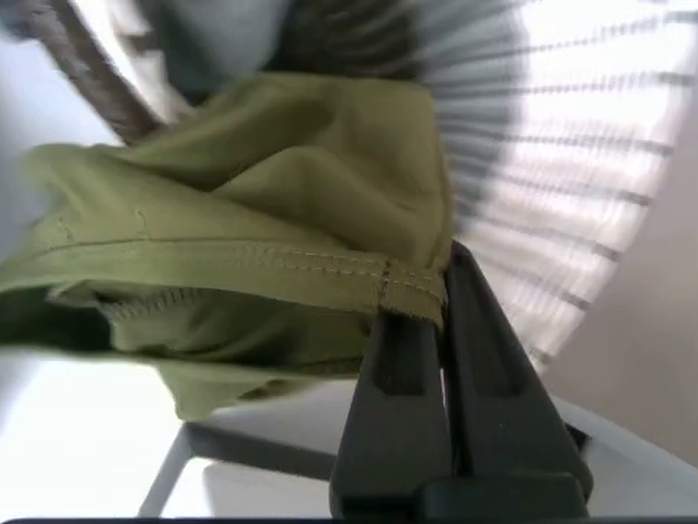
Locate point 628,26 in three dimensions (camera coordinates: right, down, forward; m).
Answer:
(0.194, -0.163, 0.308)

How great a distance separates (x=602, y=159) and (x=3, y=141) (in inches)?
23.62

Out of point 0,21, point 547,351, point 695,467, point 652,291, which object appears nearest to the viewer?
point 547,351

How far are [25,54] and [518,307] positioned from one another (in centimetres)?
56.8

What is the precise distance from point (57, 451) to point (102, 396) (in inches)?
3.24

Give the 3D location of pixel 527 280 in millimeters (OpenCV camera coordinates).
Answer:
(135, 14, 347)

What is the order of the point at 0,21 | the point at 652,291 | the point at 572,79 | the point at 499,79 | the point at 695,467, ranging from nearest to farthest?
1. the point at 572,79
2. the point at 499,79
3. the point at 0,21
4. the point at 695,467
5. the point at 652,291

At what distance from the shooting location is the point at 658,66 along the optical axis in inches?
11.74

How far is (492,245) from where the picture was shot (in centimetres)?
39.1

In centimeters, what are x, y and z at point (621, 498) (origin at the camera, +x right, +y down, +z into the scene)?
(49.4, 43.0, 80.5)

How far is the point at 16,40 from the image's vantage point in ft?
1.72

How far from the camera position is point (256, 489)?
63.7 centimetres

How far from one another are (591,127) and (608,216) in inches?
2.98

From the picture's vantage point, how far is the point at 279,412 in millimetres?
745

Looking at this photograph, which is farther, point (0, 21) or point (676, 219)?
point (676, 219)

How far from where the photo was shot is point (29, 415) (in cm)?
60.2

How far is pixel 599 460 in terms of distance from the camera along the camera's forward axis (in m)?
0.89

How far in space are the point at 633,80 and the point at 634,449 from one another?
64.2 cm

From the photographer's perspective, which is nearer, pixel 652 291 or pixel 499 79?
pixel 499 79

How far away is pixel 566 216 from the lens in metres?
0.34

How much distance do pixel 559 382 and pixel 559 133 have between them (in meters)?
0.61

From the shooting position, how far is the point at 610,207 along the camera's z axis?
316 millimetres

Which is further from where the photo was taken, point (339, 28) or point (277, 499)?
point (277, 499)
